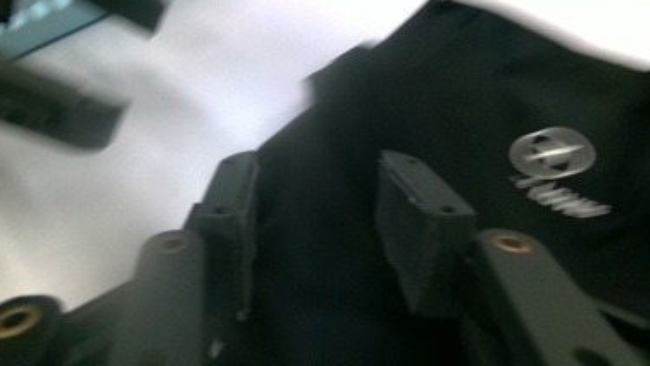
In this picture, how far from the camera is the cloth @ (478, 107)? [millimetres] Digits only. 186
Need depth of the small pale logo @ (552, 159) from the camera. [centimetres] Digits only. 16.4
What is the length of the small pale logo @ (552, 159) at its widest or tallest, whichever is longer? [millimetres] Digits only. 37
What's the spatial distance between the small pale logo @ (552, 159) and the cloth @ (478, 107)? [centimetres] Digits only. 4.0
